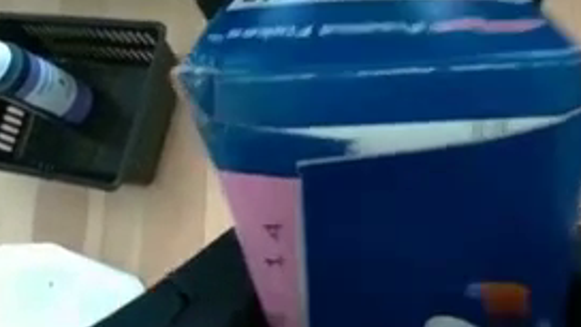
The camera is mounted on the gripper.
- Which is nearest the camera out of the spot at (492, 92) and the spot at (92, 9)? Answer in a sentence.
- Of the spot at (492, 92) and the spot at (92, 9), the shallower in depth is the spot at (492, 92).
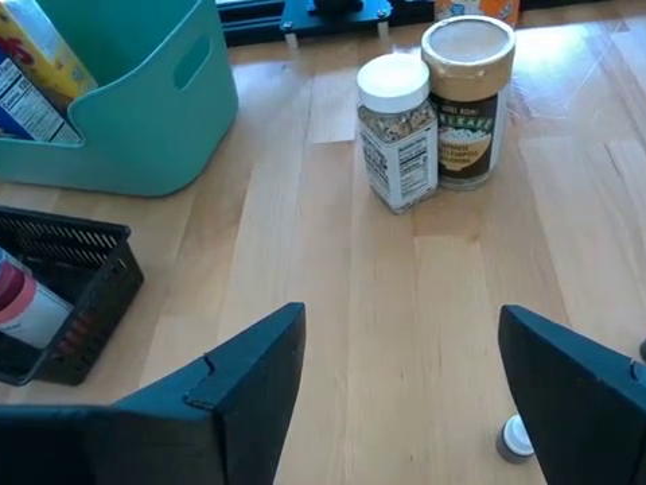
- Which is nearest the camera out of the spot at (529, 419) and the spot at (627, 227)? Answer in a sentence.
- Of the spot at (529, 419) and the spot at (627, 227), the shallower in depth is the spot at (529, 419).
